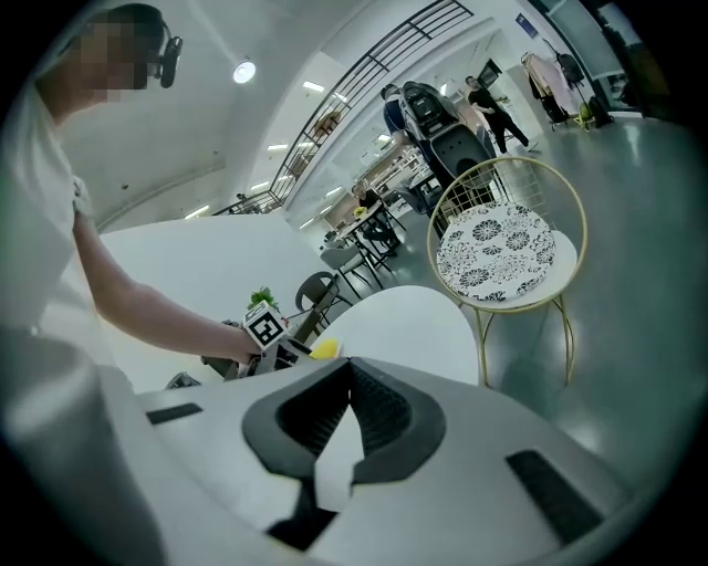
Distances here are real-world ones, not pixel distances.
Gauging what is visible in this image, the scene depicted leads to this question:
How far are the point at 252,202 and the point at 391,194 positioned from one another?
4.393m

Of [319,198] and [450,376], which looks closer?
[450,376]

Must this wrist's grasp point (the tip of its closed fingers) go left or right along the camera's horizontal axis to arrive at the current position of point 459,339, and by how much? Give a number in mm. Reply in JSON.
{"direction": "right", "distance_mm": 164}

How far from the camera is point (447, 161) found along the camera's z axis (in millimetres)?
884

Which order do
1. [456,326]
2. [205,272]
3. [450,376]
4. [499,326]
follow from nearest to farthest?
[450,376], [456,326], [499,326], [205,272]

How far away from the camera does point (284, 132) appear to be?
3749mm

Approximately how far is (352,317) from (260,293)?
0.839 metres

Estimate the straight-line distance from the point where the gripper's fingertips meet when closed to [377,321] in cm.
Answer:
30.7

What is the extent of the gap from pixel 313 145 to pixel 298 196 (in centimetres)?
160.1

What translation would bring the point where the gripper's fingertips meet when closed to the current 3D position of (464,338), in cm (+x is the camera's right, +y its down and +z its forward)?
(16.8, 3.5, 10.0)

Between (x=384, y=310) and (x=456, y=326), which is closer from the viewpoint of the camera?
(x=456, y=326)

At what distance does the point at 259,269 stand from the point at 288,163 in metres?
4.101

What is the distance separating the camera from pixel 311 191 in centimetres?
466.4

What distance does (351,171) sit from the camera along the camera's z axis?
4.111 metres

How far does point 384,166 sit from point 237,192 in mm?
4799

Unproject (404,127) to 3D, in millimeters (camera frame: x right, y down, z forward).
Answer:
(403, -1154, 999)

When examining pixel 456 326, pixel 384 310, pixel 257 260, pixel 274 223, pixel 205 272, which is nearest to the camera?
pixel 456 326

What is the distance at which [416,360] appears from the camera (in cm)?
23.9

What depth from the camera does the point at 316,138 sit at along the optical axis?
3.924m

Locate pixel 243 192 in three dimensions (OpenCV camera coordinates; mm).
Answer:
(-3729, -2925, 4827)

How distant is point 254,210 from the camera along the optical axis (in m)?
4.831

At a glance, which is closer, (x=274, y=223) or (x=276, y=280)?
(x=276, y=280)

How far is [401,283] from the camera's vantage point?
1857 millimetres

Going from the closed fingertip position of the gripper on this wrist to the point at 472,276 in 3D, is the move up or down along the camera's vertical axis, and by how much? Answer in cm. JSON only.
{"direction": "up", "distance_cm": 5.5}

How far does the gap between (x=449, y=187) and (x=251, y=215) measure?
141.62 inches

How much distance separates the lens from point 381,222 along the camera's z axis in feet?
8.907

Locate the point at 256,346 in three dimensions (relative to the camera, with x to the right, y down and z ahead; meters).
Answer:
(-0.195, 0.141, 0.300)
